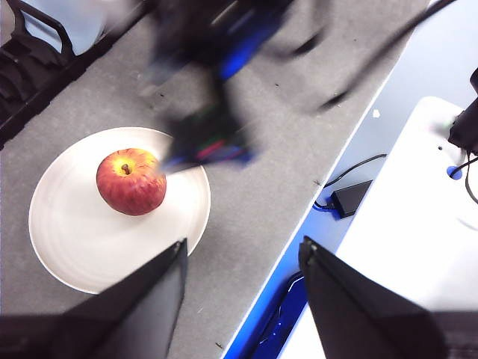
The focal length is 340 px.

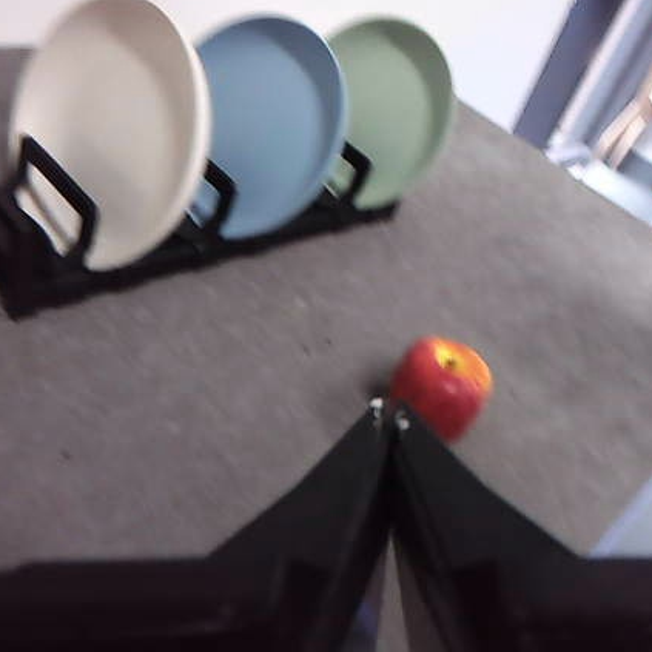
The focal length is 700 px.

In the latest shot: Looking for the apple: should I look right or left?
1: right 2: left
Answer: 1
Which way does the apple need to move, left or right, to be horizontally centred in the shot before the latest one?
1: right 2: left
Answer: 1
